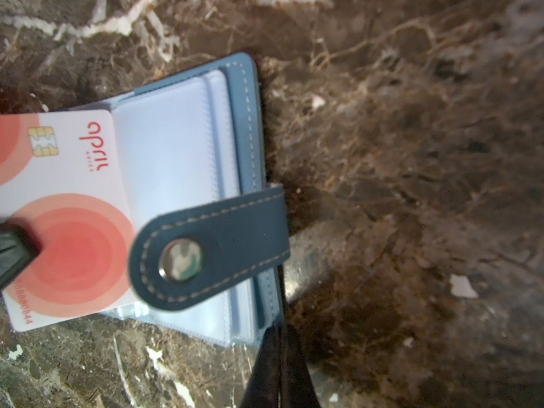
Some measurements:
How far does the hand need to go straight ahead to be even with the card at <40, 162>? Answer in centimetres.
3.8
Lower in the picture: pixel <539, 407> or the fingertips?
pixel <539, 407>
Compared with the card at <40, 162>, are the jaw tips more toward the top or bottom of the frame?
bottom
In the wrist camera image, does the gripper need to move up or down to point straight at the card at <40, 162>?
up
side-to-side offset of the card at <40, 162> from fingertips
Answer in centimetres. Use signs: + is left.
10.0
